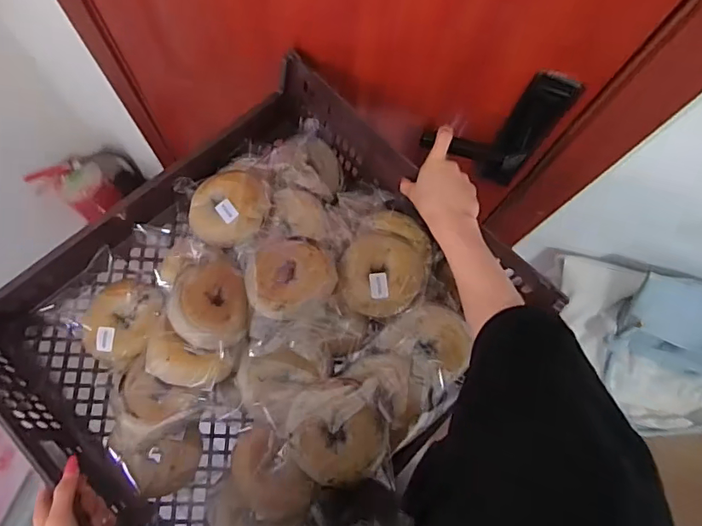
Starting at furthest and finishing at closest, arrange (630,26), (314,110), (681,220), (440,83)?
1. (681,220)
2. (314,110)
3. (440,83)
4. (630,26)

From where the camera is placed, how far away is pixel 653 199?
0.836 m

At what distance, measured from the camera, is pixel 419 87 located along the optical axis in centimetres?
63.2

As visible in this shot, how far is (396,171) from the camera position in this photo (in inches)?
27.13

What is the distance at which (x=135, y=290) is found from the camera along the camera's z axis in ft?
1.996

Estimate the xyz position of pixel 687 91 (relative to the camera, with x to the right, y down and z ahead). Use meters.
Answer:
(0.317, -0.162, 0.497)

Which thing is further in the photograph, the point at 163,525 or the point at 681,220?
the point at 681,220

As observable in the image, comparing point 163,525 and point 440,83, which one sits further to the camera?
point 440,83

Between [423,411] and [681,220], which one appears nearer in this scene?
[423,411]

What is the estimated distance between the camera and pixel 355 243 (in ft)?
2.053

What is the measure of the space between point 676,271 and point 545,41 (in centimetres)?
50.2

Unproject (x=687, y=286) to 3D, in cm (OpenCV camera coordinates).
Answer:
(46.8, 3.3, 73.6)

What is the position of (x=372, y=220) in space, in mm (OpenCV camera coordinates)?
(28, -58, 674)

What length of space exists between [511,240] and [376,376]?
44.8cm

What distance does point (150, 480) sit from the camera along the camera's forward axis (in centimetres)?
53.3

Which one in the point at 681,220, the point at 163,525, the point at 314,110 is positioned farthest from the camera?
the point at 681,220

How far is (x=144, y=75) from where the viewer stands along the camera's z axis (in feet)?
3.029

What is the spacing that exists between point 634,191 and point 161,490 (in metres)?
0.841

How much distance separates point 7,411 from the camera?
0.459 metres

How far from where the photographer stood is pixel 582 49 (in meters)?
0.504

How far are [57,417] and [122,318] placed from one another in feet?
0.446

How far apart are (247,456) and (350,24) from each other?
52.5 centimetres

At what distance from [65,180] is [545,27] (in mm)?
1120
